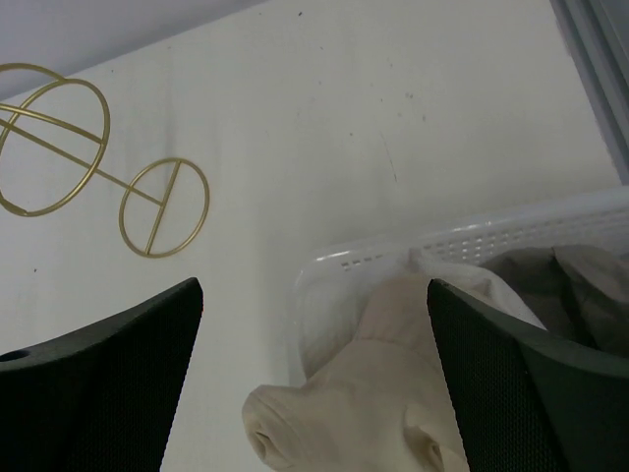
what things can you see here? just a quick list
gold wire stand, white basket, beige and dark cloth, gripper fingers

How far does the camera sit from the white basket at pixel x=511, y=232? Reply in plain English.
Its depth is about 30.3cm.

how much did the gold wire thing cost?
i can't tell its price from a photo.

Assess if the spot at pixel x=578, y=379 is at a larger distance from the camera than the point at pixel x=579, y=275.
Nope.

Is the spot at pixel x=35, y=124 more remote from the camera than the spot at pixel x=472, y=289?
Yep.

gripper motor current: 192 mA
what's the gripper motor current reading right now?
the gripper motor current is 192 mA.

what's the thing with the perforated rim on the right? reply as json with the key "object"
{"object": "white plastic basket"}

Can you tell how far the spot at pixel x=52, y=344 is from the camera? Reply in plain English.
It's 8.5cm away.

